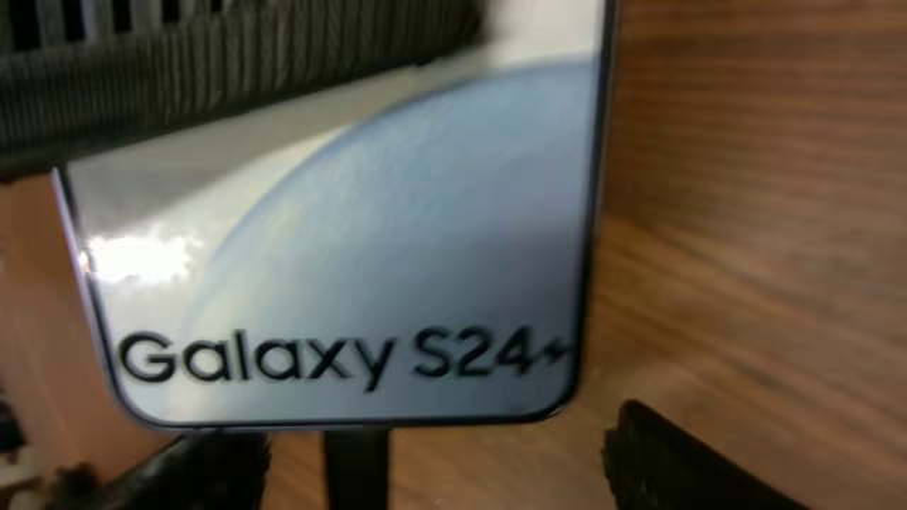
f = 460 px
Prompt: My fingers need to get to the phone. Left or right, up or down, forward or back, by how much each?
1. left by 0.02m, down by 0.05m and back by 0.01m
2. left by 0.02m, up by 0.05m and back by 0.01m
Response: 2

